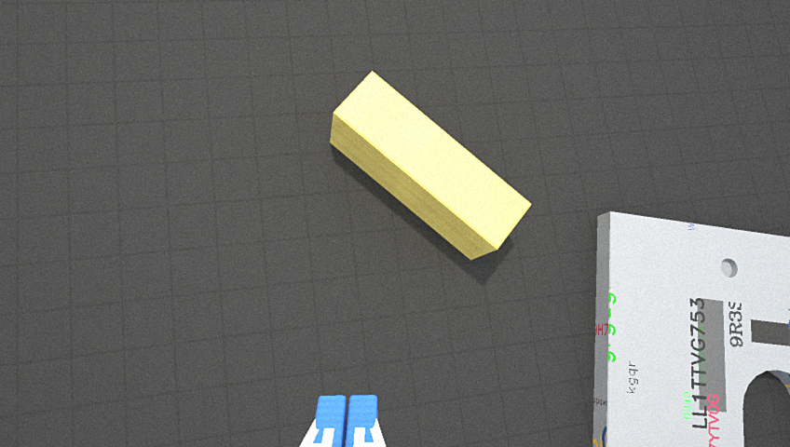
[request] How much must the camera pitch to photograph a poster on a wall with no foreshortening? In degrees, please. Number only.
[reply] 76
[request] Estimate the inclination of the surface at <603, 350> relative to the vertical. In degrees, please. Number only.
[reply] 0
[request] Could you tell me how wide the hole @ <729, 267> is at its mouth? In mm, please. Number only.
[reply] 9
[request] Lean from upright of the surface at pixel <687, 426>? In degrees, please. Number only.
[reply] 90
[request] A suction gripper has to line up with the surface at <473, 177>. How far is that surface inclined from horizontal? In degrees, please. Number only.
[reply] 0
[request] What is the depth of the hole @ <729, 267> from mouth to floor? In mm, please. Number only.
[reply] 4
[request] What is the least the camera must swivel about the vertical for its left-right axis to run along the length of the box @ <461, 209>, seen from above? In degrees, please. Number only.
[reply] 39
